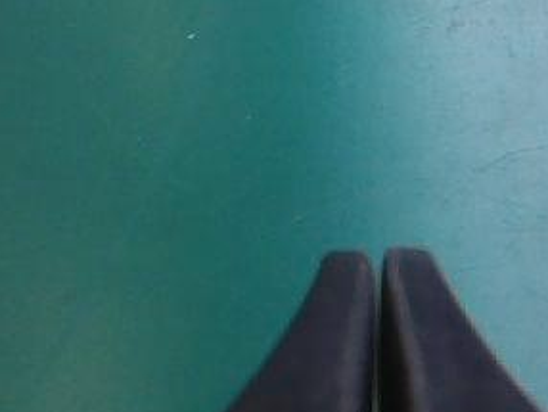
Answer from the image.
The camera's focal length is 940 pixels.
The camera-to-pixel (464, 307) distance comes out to 33.1 centimetres.
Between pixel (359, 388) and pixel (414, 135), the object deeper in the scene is pixel (414, 135).
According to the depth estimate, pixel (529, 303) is 32.8 centimetres from the camera.
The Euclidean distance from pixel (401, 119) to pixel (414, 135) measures 1.1 centimetres.
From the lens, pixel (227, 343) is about 33.6 centimetres away.
